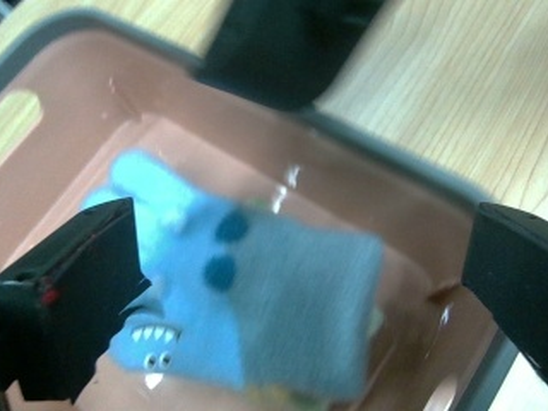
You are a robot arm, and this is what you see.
the spot at pixel (456, 252) z-depth: 0.16 metres.
estimated depth of the spot at pixel (334, 358): 0.12 metres.
measured depth of the sock near (247, 297): 0.14 metres.
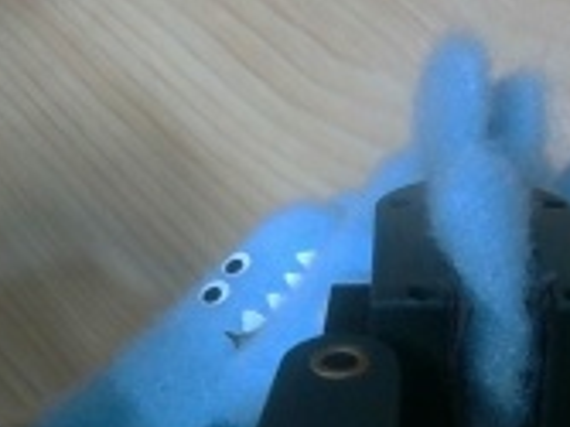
the blue glove near (237, 333) z-depth: 0.12 metres.
estimated depth of the spot at pixel (336, 121): 0.20 metres.
measured depth of the spot at pixel (295, 418): 0.06 metres.
